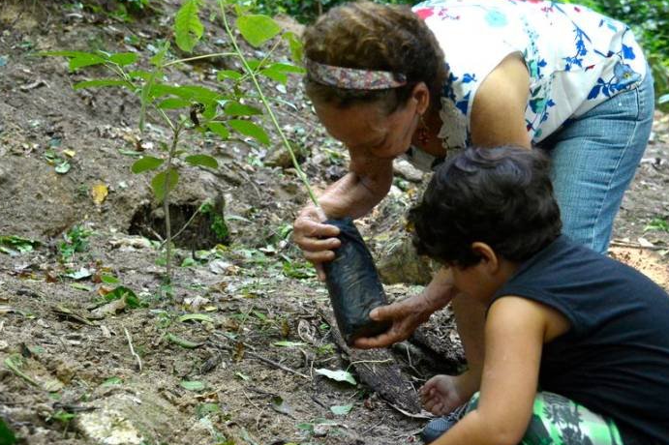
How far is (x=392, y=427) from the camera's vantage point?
2.50m

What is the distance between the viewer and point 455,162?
1.89m

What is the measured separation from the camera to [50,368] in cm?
223

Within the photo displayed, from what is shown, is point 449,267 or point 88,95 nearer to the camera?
point 449,267

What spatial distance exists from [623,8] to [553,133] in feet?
31.0

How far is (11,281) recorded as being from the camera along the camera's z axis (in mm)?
2704

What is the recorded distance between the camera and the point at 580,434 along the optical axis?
1.76 metres

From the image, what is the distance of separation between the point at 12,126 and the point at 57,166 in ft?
1.11

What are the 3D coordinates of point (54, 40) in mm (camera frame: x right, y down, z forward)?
(-1511, -987, 4611)

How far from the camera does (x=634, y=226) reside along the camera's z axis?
15.3 ft

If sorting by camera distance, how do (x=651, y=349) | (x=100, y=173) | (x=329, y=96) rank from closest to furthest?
1. (x=651, y=349)
2. (x=329, y=96)
3. (x=100, y=173)

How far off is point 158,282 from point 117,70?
0.78 m

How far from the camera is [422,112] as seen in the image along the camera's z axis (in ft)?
7.17

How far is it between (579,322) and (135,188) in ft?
8.42

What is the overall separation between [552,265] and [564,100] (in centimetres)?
75

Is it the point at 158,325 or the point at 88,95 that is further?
the point at 88,95

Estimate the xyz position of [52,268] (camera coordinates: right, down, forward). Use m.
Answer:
(-1.00, 0.16, 3.03)

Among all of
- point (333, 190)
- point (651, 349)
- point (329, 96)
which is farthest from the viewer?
point (333, 190)

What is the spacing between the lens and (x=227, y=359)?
8.62ft

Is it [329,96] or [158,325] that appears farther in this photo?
[158,325]

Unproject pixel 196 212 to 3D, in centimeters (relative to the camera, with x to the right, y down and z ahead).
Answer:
(-62, -5, 377)

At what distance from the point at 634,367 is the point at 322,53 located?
1.04 metres

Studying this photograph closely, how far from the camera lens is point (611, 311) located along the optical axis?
175 cm
